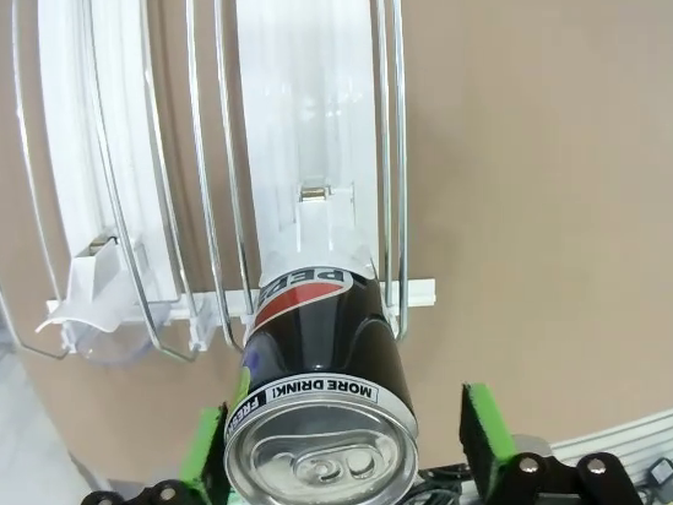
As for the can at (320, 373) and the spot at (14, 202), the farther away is the spot at (14, 202).
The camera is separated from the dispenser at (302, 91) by 0.211m.
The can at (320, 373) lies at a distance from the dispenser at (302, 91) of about 0.150m.
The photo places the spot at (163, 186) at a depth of 0.227m.
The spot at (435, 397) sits 0.288m from the camera.
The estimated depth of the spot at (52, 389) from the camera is 0.279m.
